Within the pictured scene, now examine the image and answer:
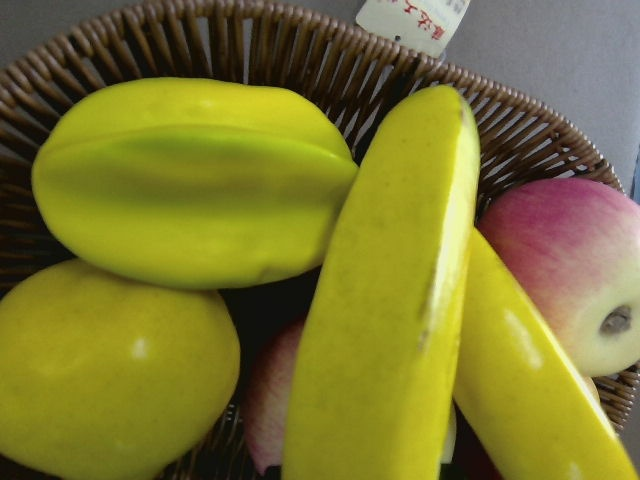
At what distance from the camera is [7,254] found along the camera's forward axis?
0.515 ft

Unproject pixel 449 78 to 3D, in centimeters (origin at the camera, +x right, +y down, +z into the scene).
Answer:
(5.0, -6.2, 17.9)

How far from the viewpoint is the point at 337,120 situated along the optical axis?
19.7cm

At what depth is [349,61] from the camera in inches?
6.72

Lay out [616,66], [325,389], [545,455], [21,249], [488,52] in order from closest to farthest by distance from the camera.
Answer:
[325,389] → [545,455] → [21,249] → [488,52] → [616,66]

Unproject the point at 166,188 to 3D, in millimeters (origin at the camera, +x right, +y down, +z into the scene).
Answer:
(-43, -14, 129)

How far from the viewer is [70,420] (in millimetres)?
122

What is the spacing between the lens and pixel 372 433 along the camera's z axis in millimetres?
101

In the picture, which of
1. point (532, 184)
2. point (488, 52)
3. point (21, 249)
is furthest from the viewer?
point (488, 52)

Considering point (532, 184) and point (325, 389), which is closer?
point (325, 389)

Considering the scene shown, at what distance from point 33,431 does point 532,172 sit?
0.218 metres

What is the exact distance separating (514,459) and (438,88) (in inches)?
4.55

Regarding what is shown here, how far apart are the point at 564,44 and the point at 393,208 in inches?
7.73

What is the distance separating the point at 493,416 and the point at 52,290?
0.135 meters

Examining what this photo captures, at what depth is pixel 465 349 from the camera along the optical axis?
14.3 centimetres

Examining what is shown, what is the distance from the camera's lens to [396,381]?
0.339 feet

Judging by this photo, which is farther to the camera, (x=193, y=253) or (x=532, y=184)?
(x=532, y=184)

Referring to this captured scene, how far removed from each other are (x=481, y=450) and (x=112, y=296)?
124 mm

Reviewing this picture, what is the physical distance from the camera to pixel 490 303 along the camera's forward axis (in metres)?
0.143

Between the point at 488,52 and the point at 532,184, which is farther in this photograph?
the point at 488,52

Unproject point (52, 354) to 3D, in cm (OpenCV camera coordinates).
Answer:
(-7.2, 3.1, 12.3)

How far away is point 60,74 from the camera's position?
0.464ft

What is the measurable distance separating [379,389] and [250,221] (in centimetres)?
6.3
